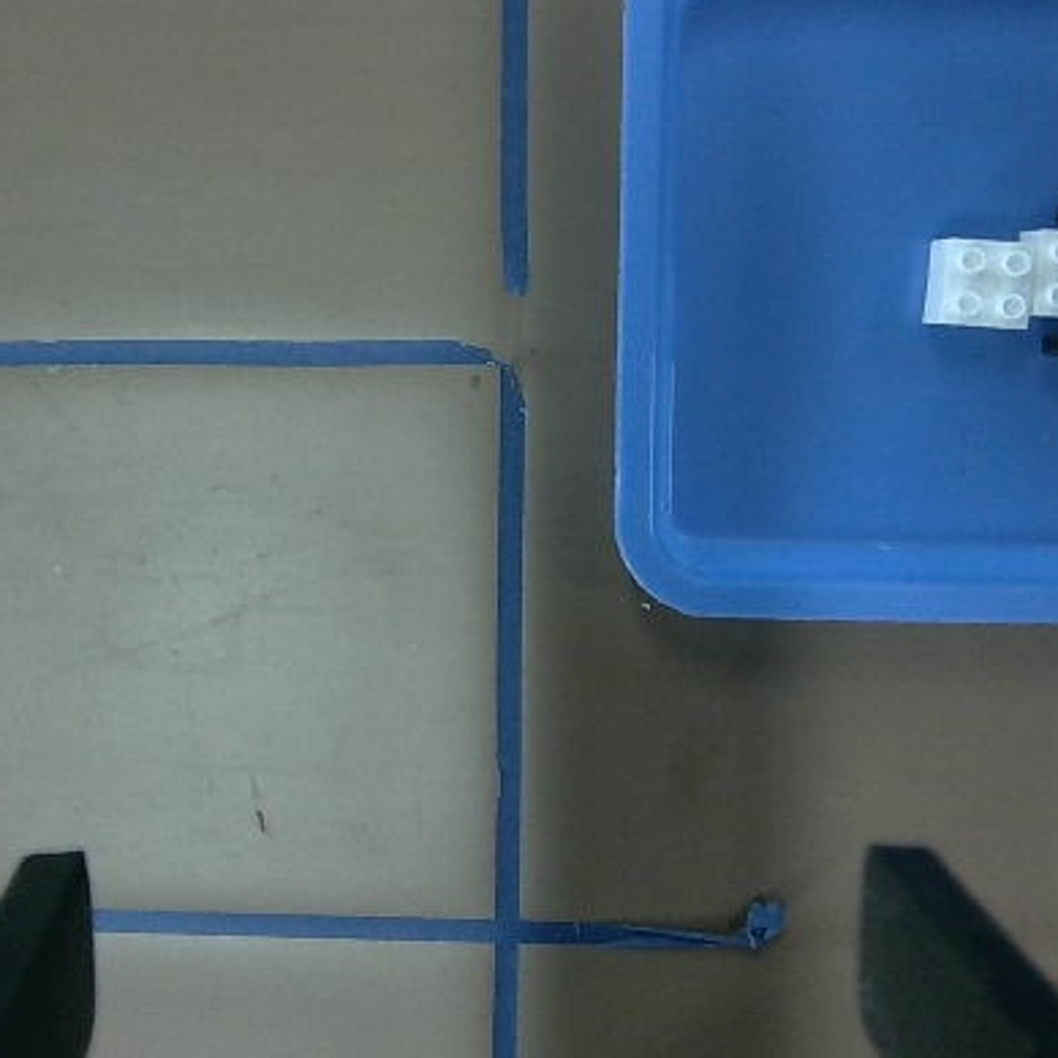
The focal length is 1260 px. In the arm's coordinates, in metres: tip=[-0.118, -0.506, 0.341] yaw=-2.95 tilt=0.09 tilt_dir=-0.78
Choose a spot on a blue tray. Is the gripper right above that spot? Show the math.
Blue tray: pixel (871, 77)
Going straight down, the gripper lands at: (469, 519)
Gap right in the picture: about 0.157 m
Gap up in the picture: about 0.171 m
Picture right, in the arm's axes = (cos(yaw), sin(yaw)) = (cos(-2.95), sin(-2.95)) = (-0.982, -0.190)
Picture up, in the arm's axes = (-sin(yaw), cos(yaw)) = (0.190, -0.982)
Move = gap right * picture right + gap up * picture up = 0.157 * (-0.982, -0.190) + 0.171 * (0.190, -0.982) = (-0.122, -0.198) m
Target = tip + move = (-0.118, -0.506) + (-0.122, -0.198) = (-0.240, -0.704) m
Length of the move = sqrt((-0.122)^2 + (-0.198)^2) = 0.233 m
Lined up (within 0.02 m)? 0.233 >= 0.02, so no
